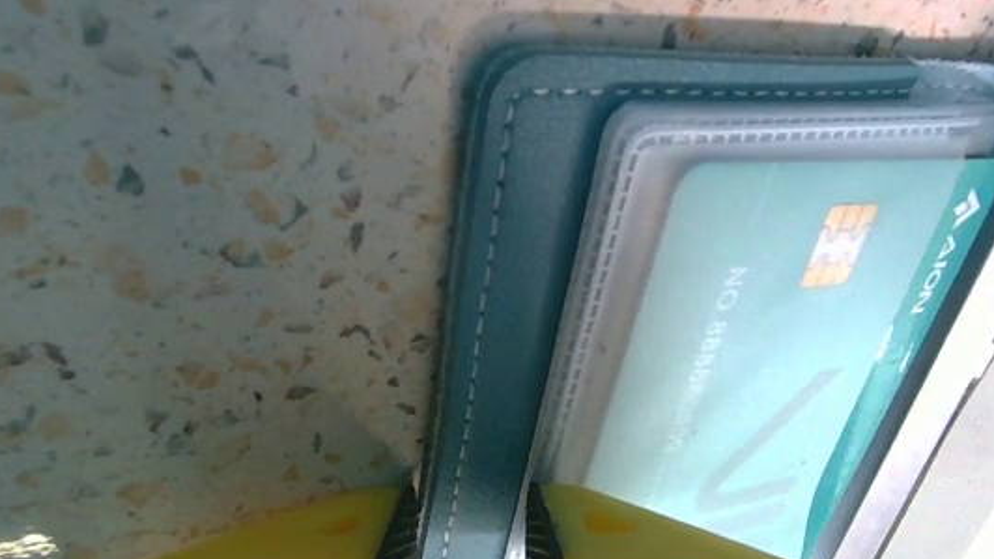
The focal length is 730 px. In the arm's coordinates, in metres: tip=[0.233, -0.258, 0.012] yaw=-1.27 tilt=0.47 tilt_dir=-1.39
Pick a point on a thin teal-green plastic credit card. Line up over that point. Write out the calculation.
Thin teal-green plastic credit card: at (740, 346)
Spot straight below the gripper: (469, 518)
Offset right in the image ≈ 0.031 m
Offset up in the image ≈ 0.024 m
Image right, in the arm's axes = (cos(yaw), sin(yaw)) = (cos(-1.27), sin(-1.27)) = (0.296, -0.955)
Image up, in the arm's axes = (-sin(yaw), cos(yaw)) = (0.955, 0.296)
Move = offset right · image right + offset up · image up = 0.031 · (0.296, -0.955) + 0.024 · (0.955, 0.296) = (0.032, -0.023) m
Goal = tip + move = (0.233, -0.258) + (0.032, -0.023) = (0.265, -0.281) m
Distance to move = √(0.032² + (-0.023)²) = 0.039 m
Lined up already (within 0.02 m)? 0.039 ≥ 0.02, so no
